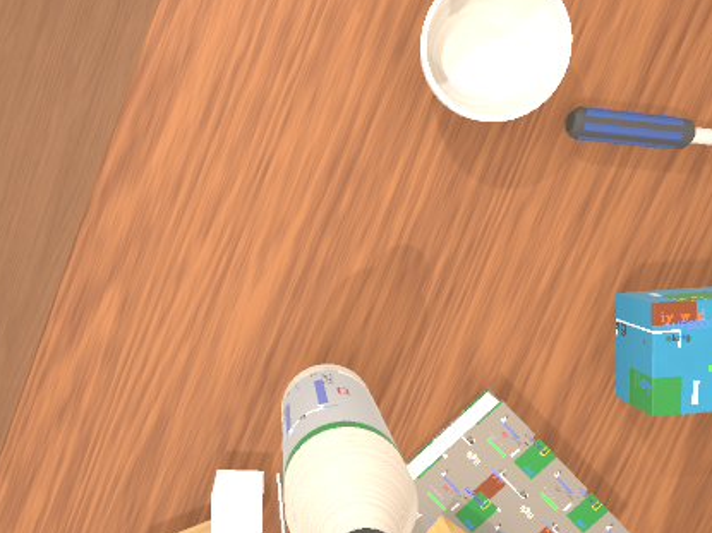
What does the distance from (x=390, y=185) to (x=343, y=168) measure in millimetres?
32

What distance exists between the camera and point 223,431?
390mm

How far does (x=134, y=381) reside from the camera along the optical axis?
378 millimetres

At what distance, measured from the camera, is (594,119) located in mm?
381

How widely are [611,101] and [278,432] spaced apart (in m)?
0.309

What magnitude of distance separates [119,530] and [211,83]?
1.021ft

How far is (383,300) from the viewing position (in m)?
0.395

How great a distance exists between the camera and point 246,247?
378mm

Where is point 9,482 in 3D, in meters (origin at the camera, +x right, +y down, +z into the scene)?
(-0.238, 0.149, 0.373)

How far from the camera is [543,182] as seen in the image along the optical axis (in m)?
0.401

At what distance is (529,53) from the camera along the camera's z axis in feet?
1.246

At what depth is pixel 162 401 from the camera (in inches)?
15.04

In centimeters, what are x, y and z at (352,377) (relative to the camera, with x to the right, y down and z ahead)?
(-0.3, 7.2, 37.8)

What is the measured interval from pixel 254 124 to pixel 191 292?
117mm
